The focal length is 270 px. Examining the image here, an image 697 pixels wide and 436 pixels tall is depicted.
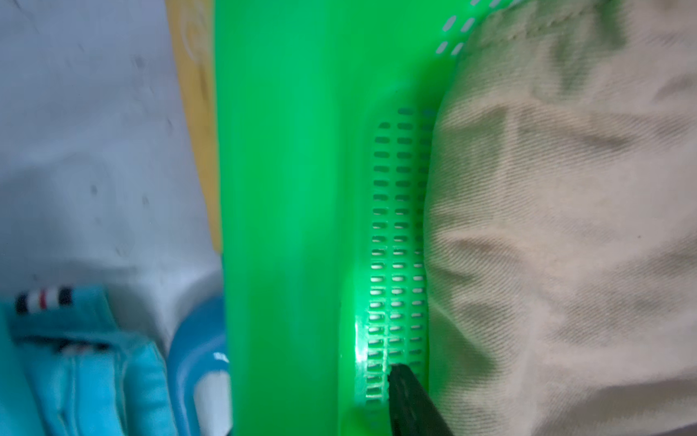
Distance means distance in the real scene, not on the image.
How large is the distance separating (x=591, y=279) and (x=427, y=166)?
3.52 inches

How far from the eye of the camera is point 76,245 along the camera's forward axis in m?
0.126

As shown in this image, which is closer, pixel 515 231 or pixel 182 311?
pixel 515 231

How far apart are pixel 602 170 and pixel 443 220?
2.32 inches

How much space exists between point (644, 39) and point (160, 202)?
0.635 feet

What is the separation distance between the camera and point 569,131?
0.099 metres

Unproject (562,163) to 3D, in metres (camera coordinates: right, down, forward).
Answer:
(0.078, -0.019, 0.100)

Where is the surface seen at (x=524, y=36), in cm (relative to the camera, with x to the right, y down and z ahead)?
(6.1, -5.9, 9.7)

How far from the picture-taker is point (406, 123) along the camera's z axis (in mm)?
134

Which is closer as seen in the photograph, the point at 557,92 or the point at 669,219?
the point at 557,92

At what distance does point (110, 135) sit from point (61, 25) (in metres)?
0.045

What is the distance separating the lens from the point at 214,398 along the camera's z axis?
14.4 centimetres

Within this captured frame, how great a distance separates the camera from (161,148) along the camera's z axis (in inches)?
5.02

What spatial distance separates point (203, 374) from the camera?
0.129m

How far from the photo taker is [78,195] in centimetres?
12.4

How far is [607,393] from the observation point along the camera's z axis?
13.8 cm

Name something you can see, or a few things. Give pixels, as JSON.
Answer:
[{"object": "basket", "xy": [282, 195]}]
